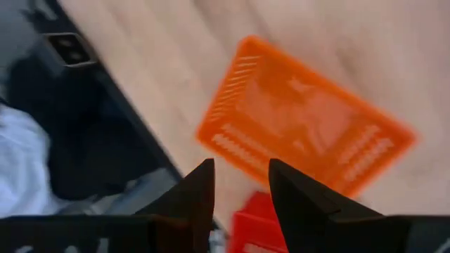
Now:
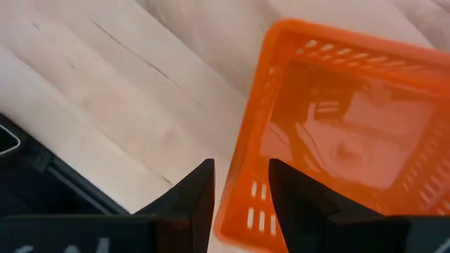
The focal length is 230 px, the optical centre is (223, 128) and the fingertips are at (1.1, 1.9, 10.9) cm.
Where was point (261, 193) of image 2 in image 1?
[230, 130]
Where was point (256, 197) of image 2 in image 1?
[226, 131]
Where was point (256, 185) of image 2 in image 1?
[228, 125]
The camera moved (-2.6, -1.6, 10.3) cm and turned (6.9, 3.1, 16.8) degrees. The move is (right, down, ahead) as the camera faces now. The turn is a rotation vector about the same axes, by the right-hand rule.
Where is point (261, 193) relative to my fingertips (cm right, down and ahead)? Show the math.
Same point in image 1: (230, 130)
Lens distortion: small
Corrected for the turn = (230, 130) rotated by (-6.9, -3.1, -16.8) degrees = (222, 157)
Parallax in x = 222 - 261 = -39 px
Pixels from centre = 222 - 223 = -1 px
Depth = (focal length * move right - pixels from centre * move ahead) / parallax = (230 * (-2.6) - (-1) * 10.3) / (-39) = (-598 - (-10.3)) / (-39) = -587.7 / (-39) = 15.1 cm
Right of the camera = (x - centre x) * depth / focal length = (261 - 223) * 15.1 / 230 = 2.5 cm
Down from the camera = (y - centre y) * depth / focal length = (193 - 128) * 15.1 / 230 = 4.3 cm
Offset = (right, down, depth) - fingertips = (2.5, 4.3, 15.1) - (1.1, 1.9, 10.9) = (1.4, 2.4, 4.2) cm
Between the fingers? no
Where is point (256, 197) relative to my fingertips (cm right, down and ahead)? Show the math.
Same point in image 1: (226, 131)
Lens distortion: small
Corrected for the turn = (226, 131) rotated by (-6.9, -3.1, -16.8) degrees = (218, 159)
Parallax in x = 218 - 256 = -38 px
Pixels from centre = 218 - 223 = -5 px
Depth = (focal length * move right - pixels from centre * move ahead) / parallax = (230 * (-2.6) - (-5) * 10.3) / (-38) = (-598 - (-51.5)) / (-38) = -546.5 / (-38) = 14.4 cm
Right of the camera = (x - centre x) * depth / focal length = (256 - 223) * 14.4 / 230 = 2.1 cm
Down from the camera = (y - centre y) * depth / focal length = (197 - 128) * 14.4 / 230 = 4.3 cm
Offset = (right, down, depth) - fingertips = (2.1, 4.3, 14.4) - (1.1, 1.9, 10.9) = (1.0, 2.4, 3.5) cm
Between the fingers? no
